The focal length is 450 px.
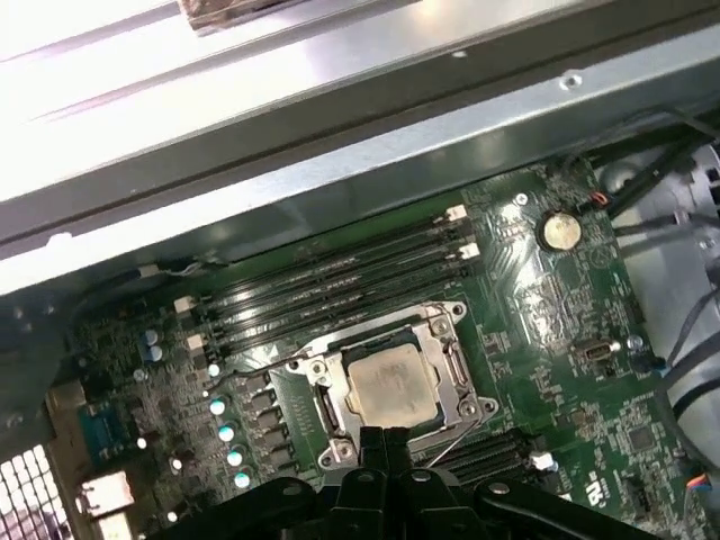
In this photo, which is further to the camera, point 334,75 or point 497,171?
point 334,75

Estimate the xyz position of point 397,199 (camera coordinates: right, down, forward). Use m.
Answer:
(0.020, -0.037, 0.223)

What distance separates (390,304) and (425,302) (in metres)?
0.02

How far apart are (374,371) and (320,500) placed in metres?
0.13

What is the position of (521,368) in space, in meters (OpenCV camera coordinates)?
(0.090, 0.051, 0.243)

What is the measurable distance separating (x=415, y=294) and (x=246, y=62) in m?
0.17

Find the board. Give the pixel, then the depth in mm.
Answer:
(551,325), 244 mm

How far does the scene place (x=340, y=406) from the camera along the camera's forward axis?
0.774 feet

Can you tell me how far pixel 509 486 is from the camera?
10.7 centimetres

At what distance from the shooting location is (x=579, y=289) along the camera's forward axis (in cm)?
24.4

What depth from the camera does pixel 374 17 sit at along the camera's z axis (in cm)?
26.9

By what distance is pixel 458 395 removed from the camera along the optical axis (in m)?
0.24

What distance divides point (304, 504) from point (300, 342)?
141mm

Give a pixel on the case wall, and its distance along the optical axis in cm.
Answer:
(338, 135), 9.5 cm

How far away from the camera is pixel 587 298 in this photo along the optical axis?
24.4cm

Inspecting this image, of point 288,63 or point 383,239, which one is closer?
point 383,239

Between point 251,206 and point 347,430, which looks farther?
point 347,430

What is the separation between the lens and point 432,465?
0.24m

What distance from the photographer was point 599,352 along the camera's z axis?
0.23 metres
